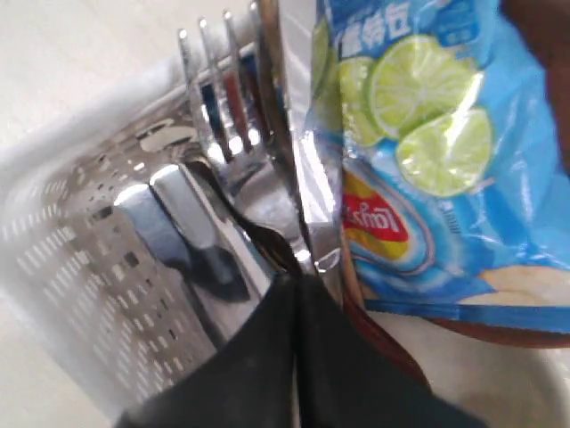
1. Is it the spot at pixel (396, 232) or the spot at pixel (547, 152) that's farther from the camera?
spot at pixel (396, 232)
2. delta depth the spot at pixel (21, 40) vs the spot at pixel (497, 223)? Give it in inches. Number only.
1.8
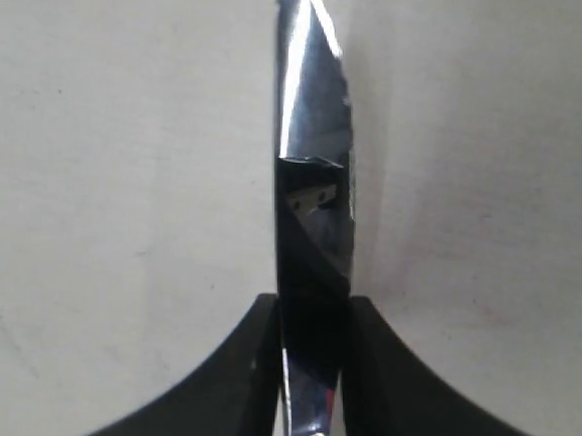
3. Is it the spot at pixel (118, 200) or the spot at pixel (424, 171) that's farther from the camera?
spot at pixel (118, 200)
